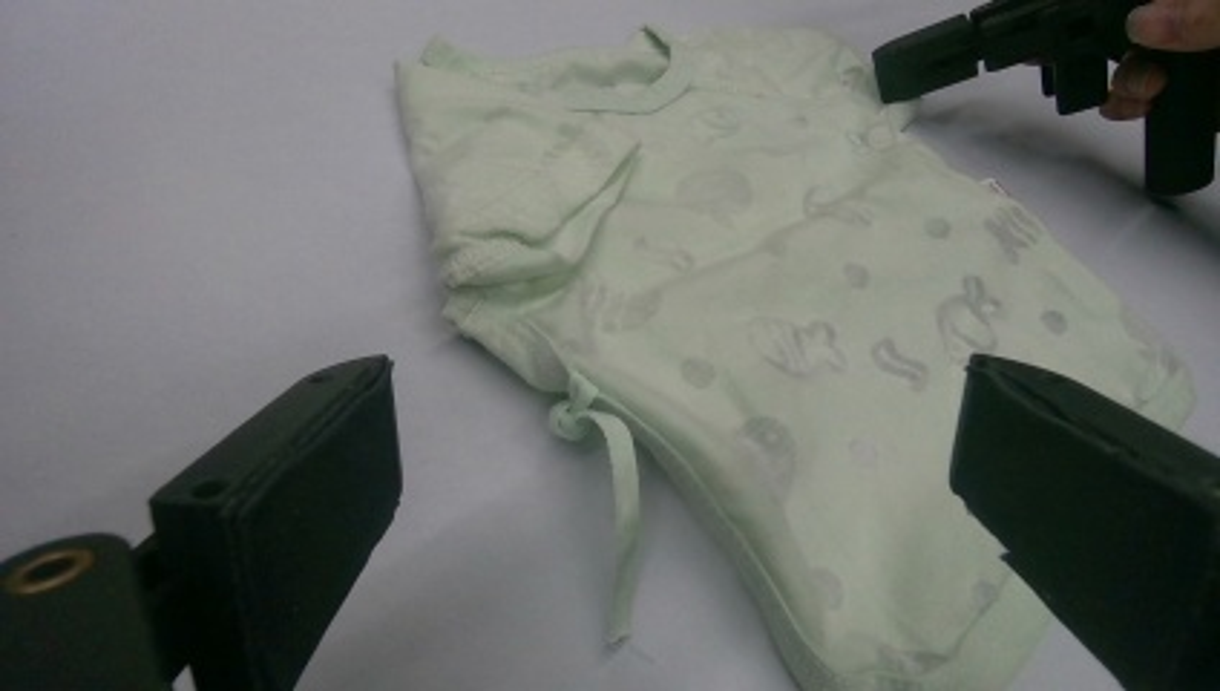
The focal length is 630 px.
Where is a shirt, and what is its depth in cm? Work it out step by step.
Pixel: (749, 260)
Opposite edges: (417, 56), (1041, 632)
Apparent size = sqrt((1041 - 417)^2 + (632 - 56)^2) = 849 px
Actual size ≈ 24.9 cm
Distance = focal length * actual size / apparent size = 630 * 24.9 / 849 = 18.5 cm
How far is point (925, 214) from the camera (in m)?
0.204
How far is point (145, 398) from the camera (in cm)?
12.8
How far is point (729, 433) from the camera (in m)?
0.147
